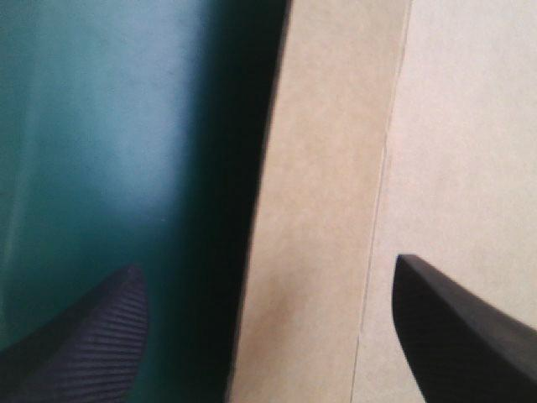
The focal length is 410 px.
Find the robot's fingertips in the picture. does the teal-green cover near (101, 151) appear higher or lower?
In the picture, the teal-green cover near (101, 151) appears higher than the robot's fingertips.

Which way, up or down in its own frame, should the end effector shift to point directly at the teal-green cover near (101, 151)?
Go up.

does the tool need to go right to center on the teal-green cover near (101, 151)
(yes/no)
no

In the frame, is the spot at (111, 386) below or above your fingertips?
The spot at (111, 386) appears below the fingertips in the frame.

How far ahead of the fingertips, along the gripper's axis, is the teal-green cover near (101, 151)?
It's 42 mm.

